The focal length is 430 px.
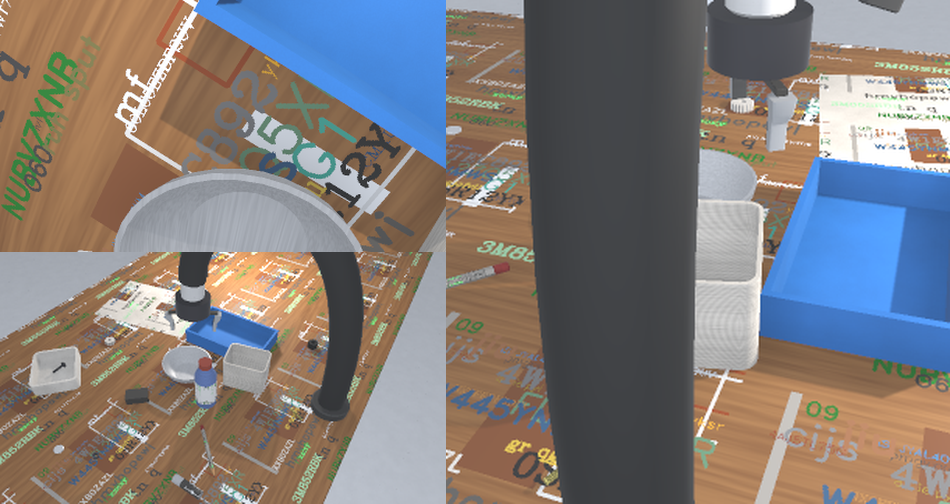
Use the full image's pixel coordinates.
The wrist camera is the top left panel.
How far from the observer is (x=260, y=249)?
9.04 inches

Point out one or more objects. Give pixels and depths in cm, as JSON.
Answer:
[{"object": "bowl", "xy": [241, 249], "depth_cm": 23.2}]

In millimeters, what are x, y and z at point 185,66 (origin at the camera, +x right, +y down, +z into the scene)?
(-18, -28, 204)

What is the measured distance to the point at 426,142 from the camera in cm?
15.6

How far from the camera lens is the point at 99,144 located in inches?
8.96

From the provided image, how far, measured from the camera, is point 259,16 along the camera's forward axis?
0.180 m

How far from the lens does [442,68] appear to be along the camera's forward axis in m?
0.179

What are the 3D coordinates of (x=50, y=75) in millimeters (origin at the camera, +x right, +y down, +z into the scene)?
(-93, -27, 218)

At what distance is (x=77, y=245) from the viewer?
25.8 cm

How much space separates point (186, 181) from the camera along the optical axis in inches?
7.06

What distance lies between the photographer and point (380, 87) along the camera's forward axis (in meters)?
0.187
